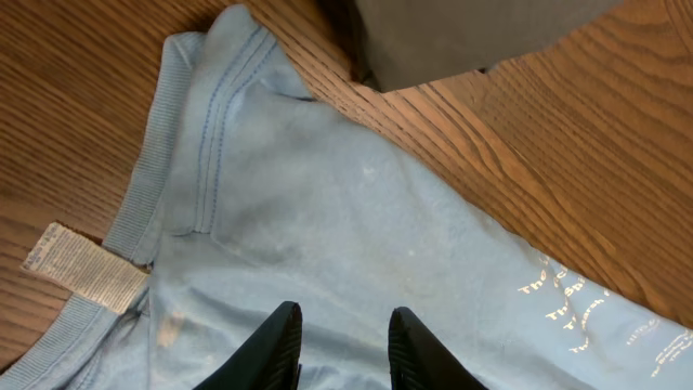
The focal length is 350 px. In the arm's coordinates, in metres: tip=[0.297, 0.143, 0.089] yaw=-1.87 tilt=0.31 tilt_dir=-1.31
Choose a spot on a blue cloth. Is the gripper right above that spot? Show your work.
Blue cloth: pixel (283, 210)
Going straight down, the gripper lands at: (298, 208)
Error right in the picture ≈ -0.008 m
Error up in the picture ≈ 0.000 m
Picture right, in the arm's axes = (cos(yaw), sin(yaw)) = (cos(-1.87), sin(-1.87)) = (-0.295, -0.956)
Picture up, in the arm's axes = (-sin(yaw), cos(yaw)) = (0.956, -0.295)
Move = error right · picture right + error up · picture up = -0.008 · (-0.295, -0.956) + 0.000 · (0.956, -0.295) = (0.002, 0.008) m
Goal = tip + move = (0.297, 0.143) + (0.002, 0.008) = (0.299, 0.151) m
Distance to move = √(0.002² + 0.008²) = 0.008 m
Lined up (within 0.02 m)? 0.008 < 0.02, so yes
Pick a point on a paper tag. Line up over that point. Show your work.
Paper tag: pixel (66, 258)
Going straight down, the gripper lands at: (298, 208)
Error right in the picture ≈ -0.110 m
Error up in the picture ≈ -0.017 m
Picture right, in the arm's axes = (cos(yaw), sin(yaw)) = (cos(-1.87), sin(-1.87)) = (-0.295, -0.956)
Picture up, in the arm's axes = (-sin(yaw), cos(yaw)) = (0.956, -0.295)
Move = error right · picture right + error up · picture up = -0.110 · (-0.295, -0.956) + (-0.017) · (0.956, -0.295) = (0.016, 0.110) m
Goal = tip + move = (0.297, 0.143) + (0.016, 0.110) = (0.313, 0.253) m
Distance to move = √(0.016² + 0.110²) = 0.111 m
Lined up already (within 0.02 m)? 0.111 ≥ 0.02, so no
